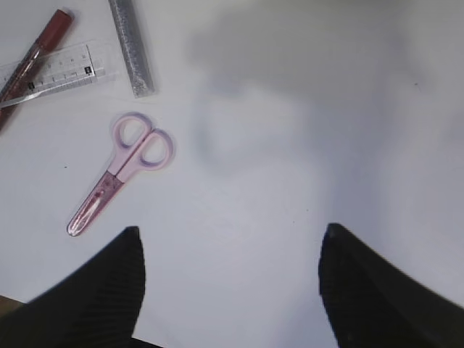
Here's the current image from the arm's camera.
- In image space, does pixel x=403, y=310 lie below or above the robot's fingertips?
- below
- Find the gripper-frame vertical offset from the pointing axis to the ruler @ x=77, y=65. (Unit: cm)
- up: 2.4 cm
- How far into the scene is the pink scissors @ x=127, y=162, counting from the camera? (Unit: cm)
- approx. 29.9 cm
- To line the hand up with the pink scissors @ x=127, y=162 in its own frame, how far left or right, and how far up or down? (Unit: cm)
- left: 8.3 cm / down: 5.3 cm
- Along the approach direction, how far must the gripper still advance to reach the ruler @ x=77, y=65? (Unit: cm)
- approx. 19.2 cm
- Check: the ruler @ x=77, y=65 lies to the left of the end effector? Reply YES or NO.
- YES
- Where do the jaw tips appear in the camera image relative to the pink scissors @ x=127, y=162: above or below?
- below
